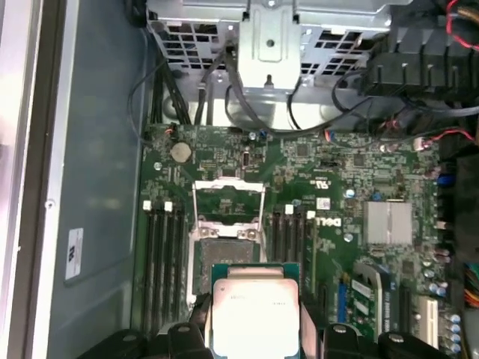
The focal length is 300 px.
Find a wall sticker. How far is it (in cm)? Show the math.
Location: (73, 253)
Edges: (72, 277), (76, 228)
Size in the image = sqrt((76 - 72)**2 + (277 - 228)**2) = 49 px
Actual size ~ 3.1 cm
Distance from the camera = focal length * actual size / size in the image = 300 * 3.1 / 49 = 19.0 cm
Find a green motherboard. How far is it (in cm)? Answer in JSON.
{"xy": [224, 153], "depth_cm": 30.3}
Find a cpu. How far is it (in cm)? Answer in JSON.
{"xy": [255, 311], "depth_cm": 14.4}
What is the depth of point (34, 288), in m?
0.14
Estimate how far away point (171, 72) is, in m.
0.32
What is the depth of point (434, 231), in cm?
29.8
